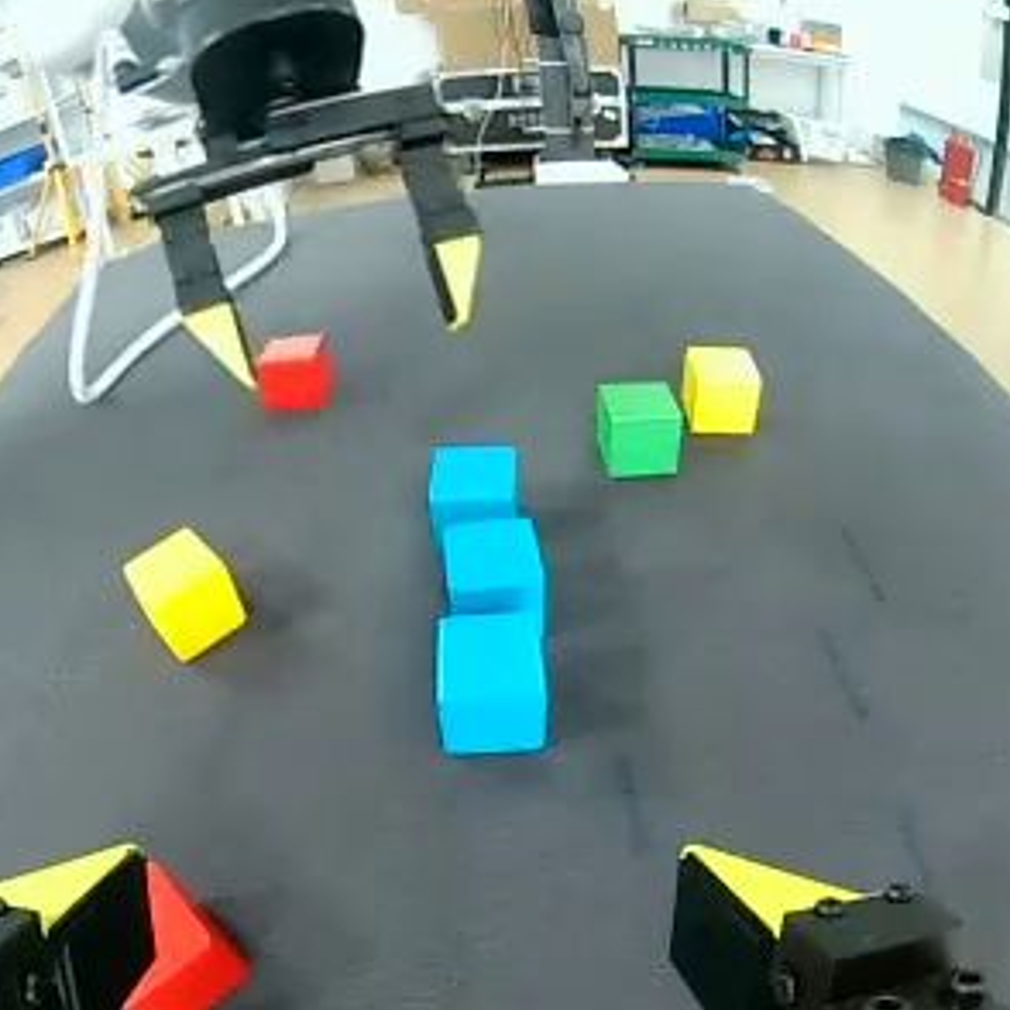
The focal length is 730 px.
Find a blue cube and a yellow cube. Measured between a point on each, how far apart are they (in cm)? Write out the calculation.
Blue cube: at (489, 654), depth ≈ 20.3 cm
Yellow cube: at (183, 585), depth ≈ 23.9 cm
Offset across the image ≈ 10.3 cm
Depth offset = 23.9 - 20.3 = 3.6 cm
Total distance = √(offset across the image² + depth offset²) = √(10.3² + 3.6²) = 10.9 cm
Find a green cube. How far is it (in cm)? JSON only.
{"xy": [640, 420], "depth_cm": 27.8}
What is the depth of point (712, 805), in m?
0.194
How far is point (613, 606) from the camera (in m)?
0.250
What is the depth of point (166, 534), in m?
0.308
